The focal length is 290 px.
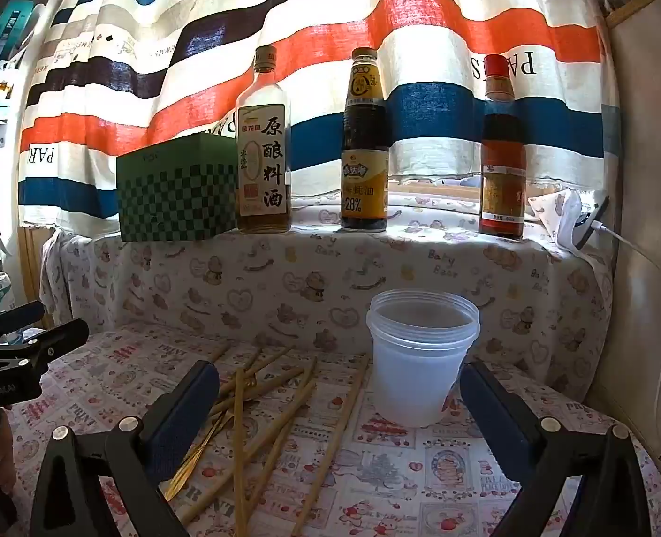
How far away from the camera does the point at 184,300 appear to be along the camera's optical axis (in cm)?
37.0

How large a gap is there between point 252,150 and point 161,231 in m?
0.161

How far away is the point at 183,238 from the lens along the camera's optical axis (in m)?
0.331

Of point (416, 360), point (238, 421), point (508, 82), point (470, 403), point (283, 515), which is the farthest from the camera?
point (508, 82)

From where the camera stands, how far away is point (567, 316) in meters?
0.268

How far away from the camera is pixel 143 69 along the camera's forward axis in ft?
1.245

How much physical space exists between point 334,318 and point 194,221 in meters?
0.207

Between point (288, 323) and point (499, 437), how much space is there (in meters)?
0.303

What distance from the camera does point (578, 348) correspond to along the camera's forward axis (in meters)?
0.275

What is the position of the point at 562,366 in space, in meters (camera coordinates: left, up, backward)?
(-0.322, -0.134, -0.286)

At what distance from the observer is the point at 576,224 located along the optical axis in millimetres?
270

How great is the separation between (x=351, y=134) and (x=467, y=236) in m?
0.183

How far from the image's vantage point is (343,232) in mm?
330

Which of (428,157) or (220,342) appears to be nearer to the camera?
(428,157)

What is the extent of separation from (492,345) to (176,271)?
42.6 cm

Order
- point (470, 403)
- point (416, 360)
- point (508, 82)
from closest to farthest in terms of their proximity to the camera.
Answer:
point (470, 403) → point (416, 360) → point (508, 82)

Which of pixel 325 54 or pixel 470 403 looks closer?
pixel 470 403

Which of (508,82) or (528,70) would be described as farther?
(508,82)

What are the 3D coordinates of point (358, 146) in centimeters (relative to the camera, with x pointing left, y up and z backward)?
(-3.2, 14.4, -31.7)

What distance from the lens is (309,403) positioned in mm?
257

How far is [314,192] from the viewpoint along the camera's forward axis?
38.4 cm

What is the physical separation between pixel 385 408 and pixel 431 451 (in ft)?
0.194

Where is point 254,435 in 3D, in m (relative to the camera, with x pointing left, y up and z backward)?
(0.066, -0.142, -0.211)
